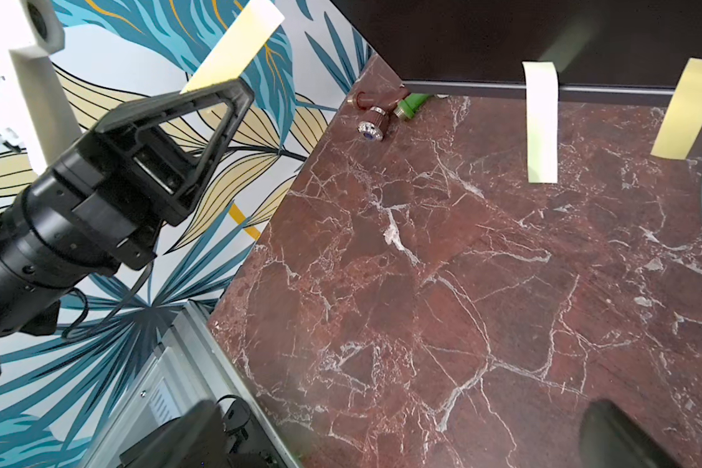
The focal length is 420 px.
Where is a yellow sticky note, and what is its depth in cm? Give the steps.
Position in the image: (258, 20)
Opposite edges: (206, 86), (272, 3)
Size in the image = sqrt((272 - 206)**2 + (86 - 3)**2) = 106 px
True size ~ 6.1 cm
Depth = focal length * true size / size in the image = 420 * 6.1 / 106 = 24.2 cm
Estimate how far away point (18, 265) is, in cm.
23.3
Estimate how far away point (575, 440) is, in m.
0.342
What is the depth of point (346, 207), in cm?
58.7
